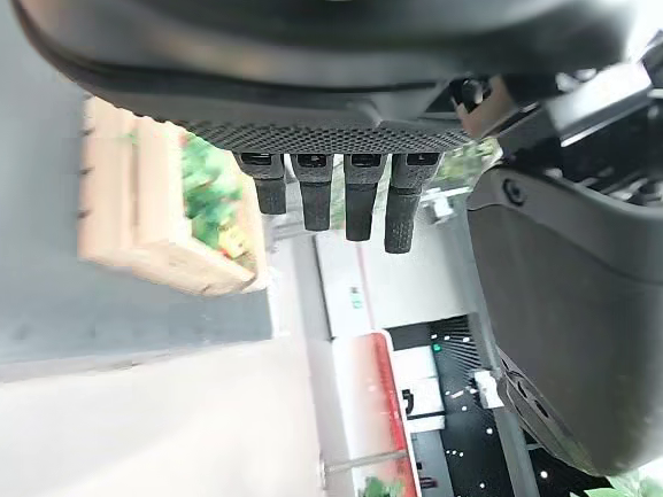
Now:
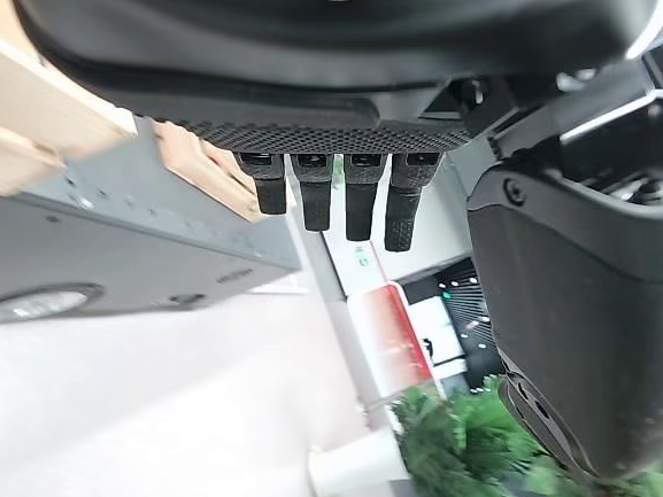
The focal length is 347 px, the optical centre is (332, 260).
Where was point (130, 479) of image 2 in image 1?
out of view
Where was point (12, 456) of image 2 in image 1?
out of view
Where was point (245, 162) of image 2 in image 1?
on the gripper
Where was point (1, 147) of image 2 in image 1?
out of view
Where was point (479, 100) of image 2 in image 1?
on the gripper
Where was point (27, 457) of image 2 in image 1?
out of view
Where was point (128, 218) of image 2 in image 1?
out of view
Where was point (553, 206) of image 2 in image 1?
on the gripper
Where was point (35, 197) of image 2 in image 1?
out of view
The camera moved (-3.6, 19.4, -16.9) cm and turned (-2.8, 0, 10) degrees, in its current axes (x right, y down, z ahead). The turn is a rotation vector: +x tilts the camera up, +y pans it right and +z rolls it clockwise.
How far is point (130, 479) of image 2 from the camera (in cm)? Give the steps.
In image 1: out of view, so can't triangulate
Estimated depth ≈ 79.8 cm
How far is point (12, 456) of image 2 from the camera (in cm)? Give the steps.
In image 1: out of view, so can't triangulate
Estimated depth ≈ 59.2 cm
